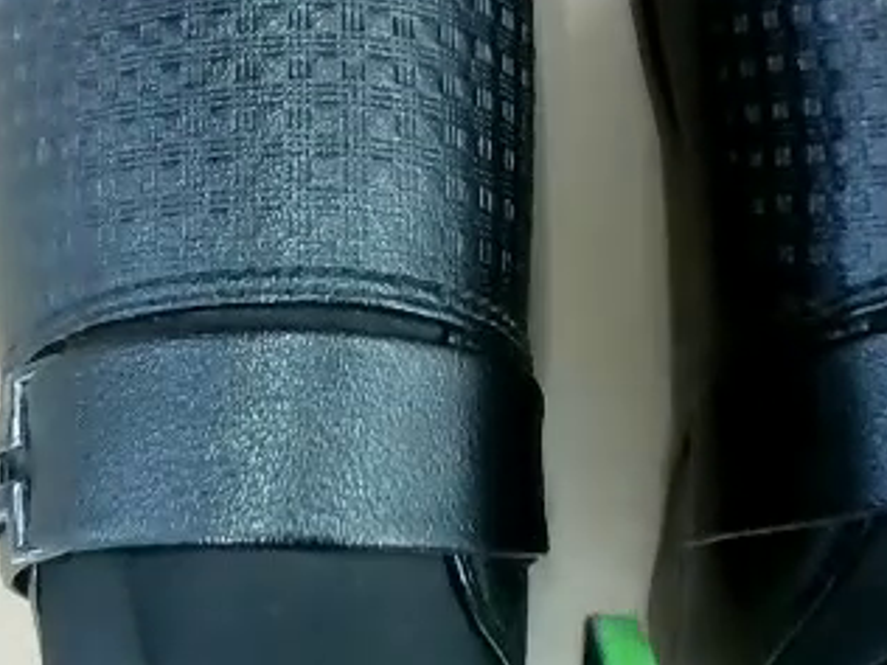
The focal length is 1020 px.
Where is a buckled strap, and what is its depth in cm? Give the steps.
Position in the image: (200, 439)
Edge pixels: (252, 335), (261, 546)
Apparent span = √((261 − 252)² + (546 − 335)²) = 211 px
True span ≈ 2.1 cm
Distance = focal length × true span / apparent span = 1020 × 2.1 / 211 = 10.2 cm
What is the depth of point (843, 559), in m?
0.115
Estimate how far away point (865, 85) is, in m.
0.113
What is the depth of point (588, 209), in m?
0.180
